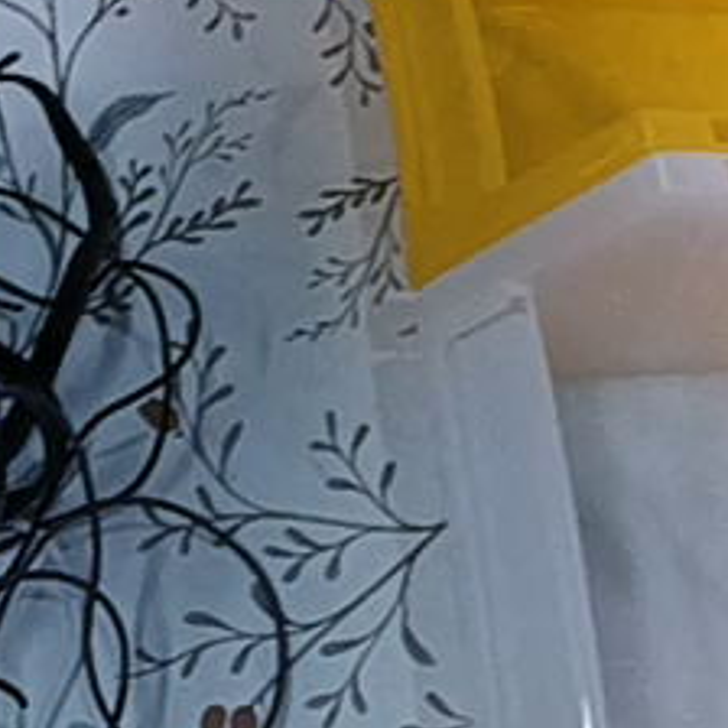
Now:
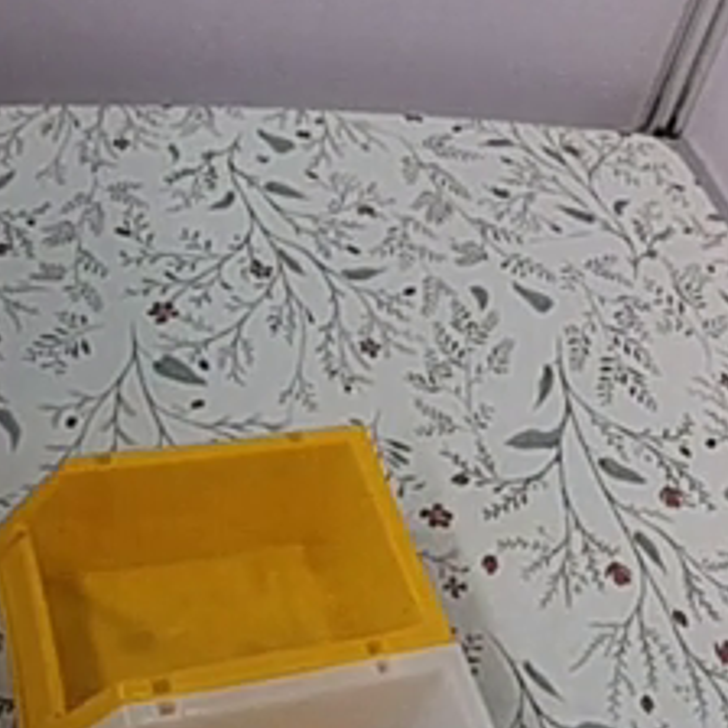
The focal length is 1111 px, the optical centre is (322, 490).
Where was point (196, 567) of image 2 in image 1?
[690, 24]
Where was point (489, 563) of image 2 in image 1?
out of view
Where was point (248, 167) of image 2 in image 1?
out of view
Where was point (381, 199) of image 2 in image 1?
out of view
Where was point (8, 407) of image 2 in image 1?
out of view
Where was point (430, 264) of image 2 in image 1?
out of view
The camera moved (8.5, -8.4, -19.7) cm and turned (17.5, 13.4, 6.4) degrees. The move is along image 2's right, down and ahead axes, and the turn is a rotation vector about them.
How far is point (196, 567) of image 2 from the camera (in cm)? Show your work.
Match in image 1: (690, 24)
Lens distortion: too large to triangulate
Depth by eye ≈ 54.1 cm
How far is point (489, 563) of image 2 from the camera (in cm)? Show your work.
Match in image 1: out of view, so can't triangulate
Depth by eye ≈ 58.0 cm
